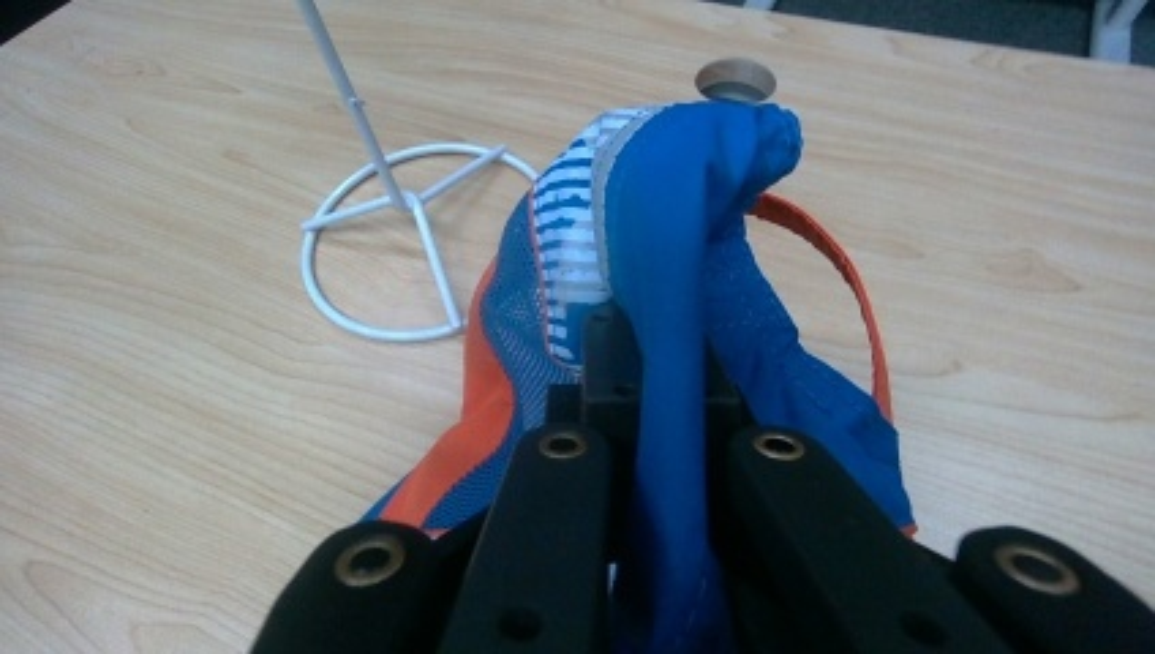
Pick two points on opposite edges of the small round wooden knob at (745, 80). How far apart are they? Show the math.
Physical size: about 4.9 cm
Edge pixels: (695, 80), (774, 80)
Apparent size = 774 - 695 = 79 px
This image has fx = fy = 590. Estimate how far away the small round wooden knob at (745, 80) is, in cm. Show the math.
Distance = focal length * physical size / apparent size = 590 * 4.9 / 79 = 36.6 cm
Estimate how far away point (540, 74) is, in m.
0.395
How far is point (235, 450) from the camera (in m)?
0.261
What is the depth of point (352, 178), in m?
0.346
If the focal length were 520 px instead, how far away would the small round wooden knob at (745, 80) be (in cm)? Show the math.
Distance = focal length * physical size / apparent size = 520 * 4.9 / 79 = 32.3 cm
